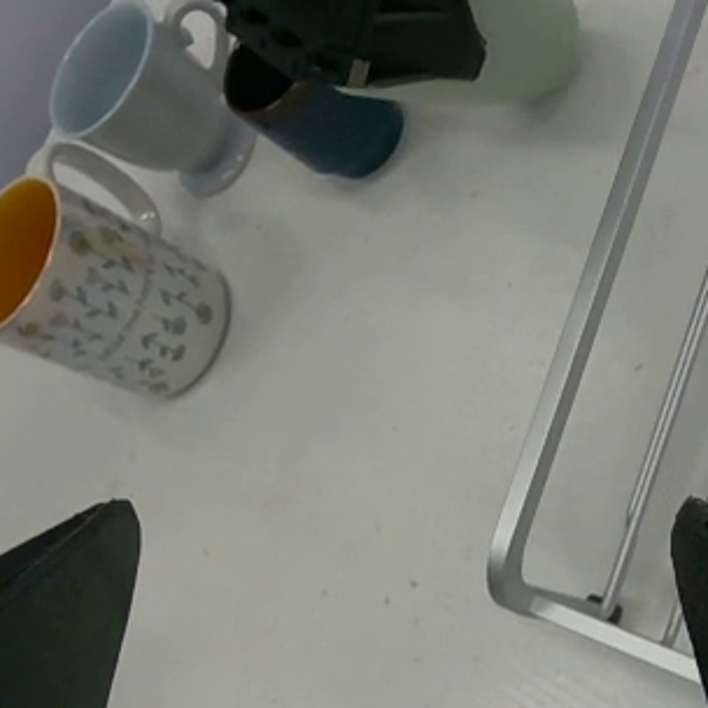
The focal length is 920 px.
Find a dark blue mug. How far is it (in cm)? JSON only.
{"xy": [345, 136], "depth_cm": 46.1}
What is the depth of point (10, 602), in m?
0.10
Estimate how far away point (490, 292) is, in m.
0.43
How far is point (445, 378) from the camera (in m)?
0.43
